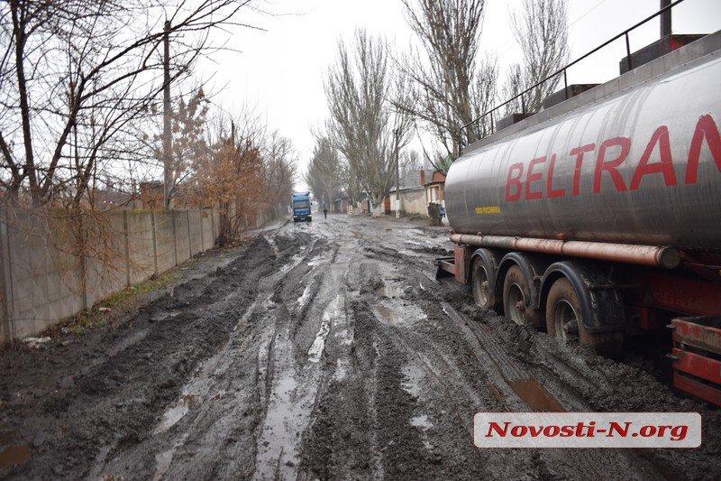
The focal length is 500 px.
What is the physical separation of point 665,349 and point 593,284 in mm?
1282

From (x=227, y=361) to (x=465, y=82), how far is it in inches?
745

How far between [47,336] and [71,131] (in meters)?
3.02

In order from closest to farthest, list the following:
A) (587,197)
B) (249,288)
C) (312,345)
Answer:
(587,197) → (312,345) → (249,288)

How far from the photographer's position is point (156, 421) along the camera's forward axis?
15.0 feet

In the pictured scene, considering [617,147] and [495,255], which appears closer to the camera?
[617,147]

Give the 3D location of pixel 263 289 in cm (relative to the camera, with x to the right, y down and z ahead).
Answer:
(-228, 115, 1183)

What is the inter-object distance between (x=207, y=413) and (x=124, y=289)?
25.0ft

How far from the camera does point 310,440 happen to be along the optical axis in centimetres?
403

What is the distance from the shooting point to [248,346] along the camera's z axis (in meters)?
7.07

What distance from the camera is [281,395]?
5.11 m

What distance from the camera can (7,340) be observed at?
6.54 m

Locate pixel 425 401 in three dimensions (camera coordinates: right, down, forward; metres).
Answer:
(0.61, 1.51, 4.71)

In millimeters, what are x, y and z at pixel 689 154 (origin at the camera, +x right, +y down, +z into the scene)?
(2567, -667, 3912)

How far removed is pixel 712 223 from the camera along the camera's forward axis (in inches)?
149

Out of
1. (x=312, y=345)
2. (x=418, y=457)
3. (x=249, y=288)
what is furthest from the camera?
(x=249, y=288)

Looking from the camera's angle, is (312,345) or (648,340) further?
(312,345)

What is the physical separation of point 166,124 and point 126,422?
6.11 m

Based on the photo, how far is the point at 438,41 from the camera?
22.1 m

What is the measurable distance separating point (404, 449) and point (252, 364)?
297cm

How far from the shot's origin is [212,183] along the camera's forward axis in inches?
735

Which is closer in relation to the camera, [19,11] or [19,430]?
[19,430]

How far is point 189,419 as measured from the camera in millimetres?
4594
